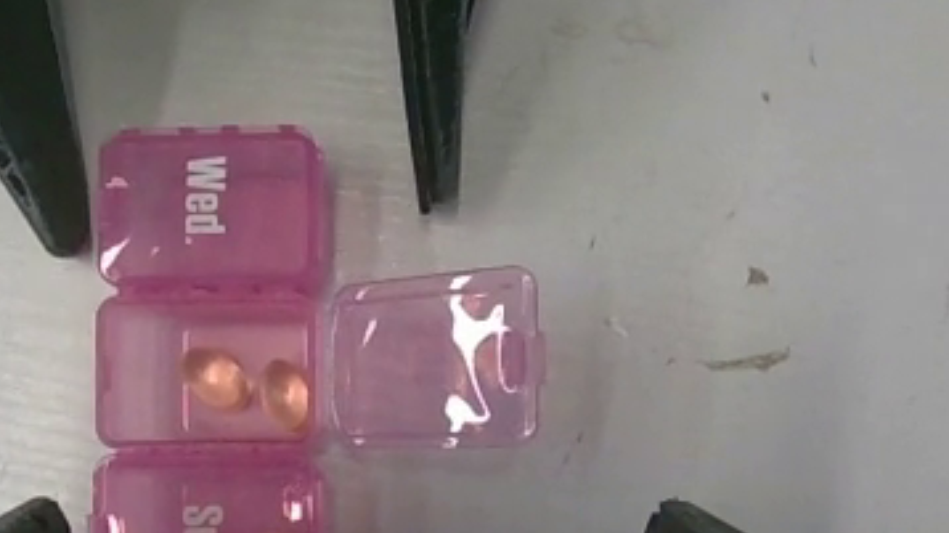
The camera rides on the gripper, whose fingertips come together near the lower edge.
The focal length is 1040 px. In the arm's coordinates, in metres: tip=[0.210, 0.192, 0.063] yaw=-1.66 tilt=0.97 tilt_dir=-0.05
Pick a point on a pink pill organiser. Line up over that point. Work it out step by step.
Pink pill organiser: at (210, 526)
Spot straight below the gripper: (374, 516)
Gap right in the picture ~ -0.027 m
Gap up in the picture ~ -0.001 m
Picture right, in the arm's axes = (cos(yaw), sin(yaw)) = (cos(-1.66), sin(-1.66)) = (-0.089, -0.996)
Picture up, in the arm's axes = (-sin(yaw), cos(yaw)) = (0.996, -0.089)
Move = gap right * picture right + gap up * picture up = -0.027 * (-0.089, -0.996) + (-0.001) * (0.996, -0.089) = (0.001, 0.027) m
New position = tip + move = (0.210, 0.192) + (0.001, 0.027) = (0.211, 0.219) m
Distance to move = sqrt(0.001**2 + 0.027**2) = 0.027 m
Lined up to begin with (within 0.02 m)? 0.027 >= 0.02, so no
